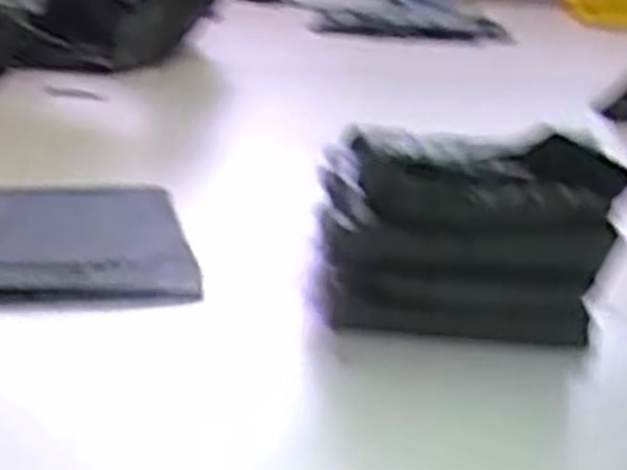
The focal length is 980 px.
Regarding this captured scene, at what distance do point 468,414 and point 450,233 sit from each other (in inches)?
6.31

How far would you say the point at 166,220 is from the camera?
115.1 centimetres

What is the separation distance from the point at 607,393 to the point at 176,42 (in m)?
1.411

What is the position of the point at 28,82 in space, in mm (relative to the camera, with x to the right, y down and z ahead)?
(-495, -265, 1687)

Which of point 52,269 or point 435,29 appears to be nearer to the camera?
point 52,269

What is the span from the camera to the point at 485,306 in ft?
3.033

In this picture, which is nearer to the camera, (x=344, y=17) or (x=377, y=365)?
(x=377, y=365)

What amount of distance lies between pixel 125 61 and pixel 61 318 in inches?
41.19

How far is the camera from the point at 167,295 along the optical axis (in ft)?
3.107

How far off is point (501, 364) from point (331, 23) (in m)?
2.050

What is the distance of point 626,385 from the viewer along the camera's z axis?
0.871 metres

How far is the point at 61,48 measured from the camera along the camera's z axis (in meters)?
1.829

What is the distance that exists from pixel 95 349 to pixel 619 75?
181.2 cm

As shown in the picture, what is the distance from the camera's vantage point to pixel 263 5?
2.891 meters

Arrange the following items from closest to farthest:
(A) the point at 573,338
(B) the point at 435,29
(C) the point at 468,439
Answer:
(C) the point at 468,439, (A) the point at 573,338, (B) the point at 435,29

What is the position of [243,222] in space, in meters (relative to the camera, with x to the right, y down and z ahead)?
(-0.114, -0.021, 1.607)

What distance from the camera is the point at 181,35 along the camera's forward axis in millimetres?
2049

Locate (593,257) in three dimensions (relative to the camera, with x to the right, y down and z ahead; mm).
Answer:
(246, 22, 911)

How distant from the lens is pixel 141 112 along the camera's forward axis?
1625 mm

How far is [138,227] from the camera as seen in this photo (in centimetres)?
109.1

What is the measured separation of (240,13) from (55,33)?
114.3 cm

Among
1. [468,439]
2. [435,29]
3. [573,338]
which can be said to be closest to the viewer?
[468,439]

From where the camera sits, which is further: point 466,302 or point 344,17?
point 344,17
